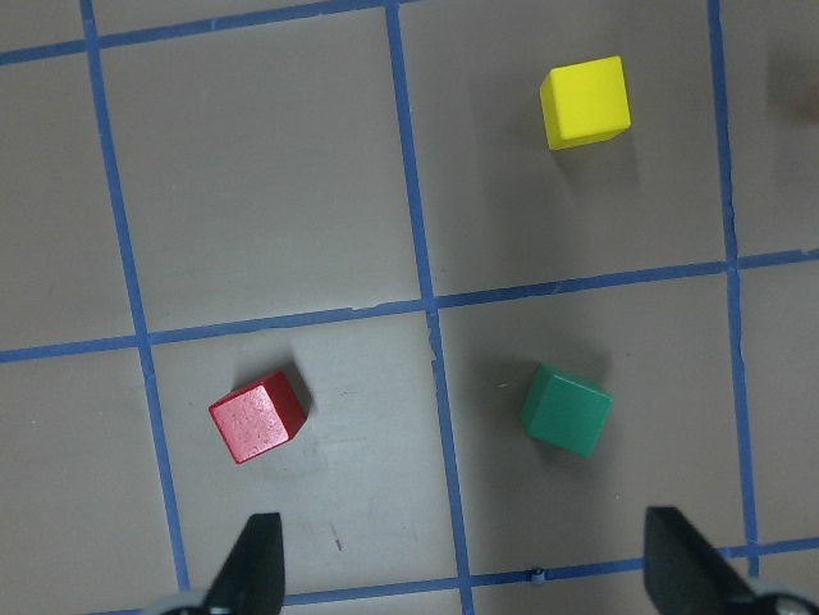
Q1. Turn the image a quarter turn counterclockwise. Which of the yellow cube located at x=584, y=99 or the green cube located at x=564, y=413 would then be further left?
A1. the yellow cube

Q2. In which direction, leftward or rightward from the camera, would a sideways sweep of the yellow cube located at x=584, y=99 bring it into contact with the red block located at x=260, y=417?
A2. leftward

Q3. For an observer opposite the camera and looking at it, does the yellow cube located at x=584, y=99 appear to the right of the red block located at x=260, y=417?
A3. no

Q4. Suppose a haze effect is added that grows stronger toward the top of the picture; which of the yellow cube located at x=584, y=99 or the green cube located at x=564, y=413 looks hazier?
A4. the yellow cube

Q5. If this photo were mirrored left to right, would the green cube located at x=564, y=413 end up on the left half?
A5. yes

